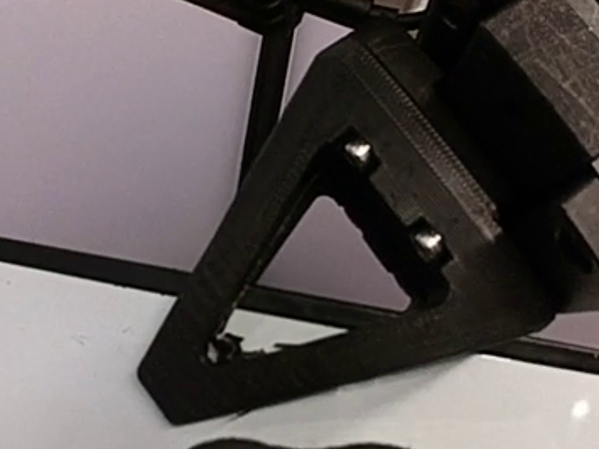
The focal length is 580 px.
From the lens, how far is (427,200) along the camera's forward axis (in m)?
0.099

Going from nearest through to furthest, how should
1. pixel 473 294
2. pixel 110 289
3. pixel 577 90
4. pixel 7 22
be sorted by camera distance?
pixel 577 90
pixel 473 294
pixel 110 289
pixel 7 22

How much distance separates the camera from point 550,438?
10.9cm

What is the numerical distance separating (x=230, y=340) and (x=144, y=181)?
59.8 cm

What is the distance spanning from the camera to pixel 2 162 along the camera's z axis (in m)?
0.529

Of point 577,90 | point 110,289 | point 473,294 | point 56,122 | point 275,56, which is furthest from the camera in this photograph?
point 275,56

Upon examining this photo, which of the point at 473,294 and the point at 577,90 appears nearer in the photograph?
the point at 577,90

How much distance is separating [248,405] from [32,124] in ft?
1.733

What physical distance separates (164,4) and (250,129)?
22.4cm

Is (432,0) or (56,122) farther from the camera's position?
(56,122)

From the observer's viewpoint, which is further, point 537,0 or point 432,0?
point 432,0

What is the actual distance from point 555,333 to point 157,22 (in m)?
0.550

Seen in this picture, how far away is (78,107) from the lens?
0.580 meters

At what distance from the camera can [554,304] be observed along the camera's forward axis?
0.094 meters

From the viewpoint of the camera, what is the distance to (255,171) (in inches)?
4.29

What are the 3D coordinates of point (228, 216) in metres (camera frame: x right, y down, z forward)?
(-0.014, -0.002, 0.110)

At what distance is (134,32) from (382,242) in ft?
1.885

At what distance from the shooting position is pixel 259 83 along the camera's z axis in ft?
2.540

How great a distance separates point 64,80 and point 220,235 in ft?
1.720

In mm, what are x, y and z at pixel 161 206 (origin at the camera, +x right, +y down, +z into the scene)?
(-172, -24, 712)

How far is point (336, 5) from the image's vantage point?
12.9 centimetres

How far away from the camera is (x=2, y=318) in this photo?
0.384 ft

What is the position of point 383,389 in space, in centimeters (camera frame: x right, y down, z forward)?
(1.7, 3.3, 11.1)
